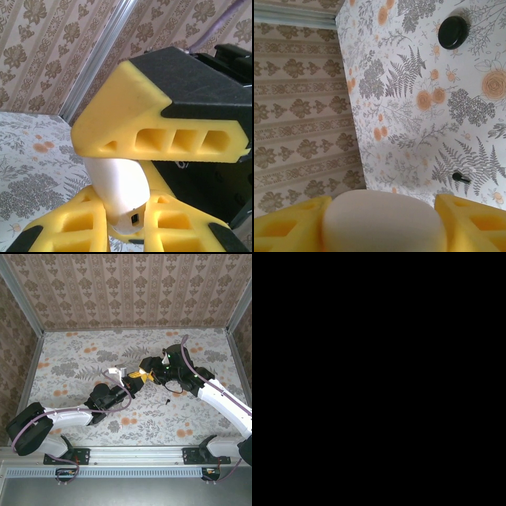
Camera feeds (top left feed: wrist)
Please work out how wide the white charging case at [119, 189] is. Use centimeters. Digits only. 1.9
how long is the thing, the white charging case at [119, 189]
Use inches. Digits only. 1.1
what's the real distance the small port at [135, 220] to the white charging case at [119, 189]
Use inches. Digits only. 0.5
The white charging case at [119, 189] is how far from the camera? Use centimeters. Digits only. 7.3
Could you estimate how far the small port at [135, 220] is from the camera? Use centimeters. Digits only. 7.5
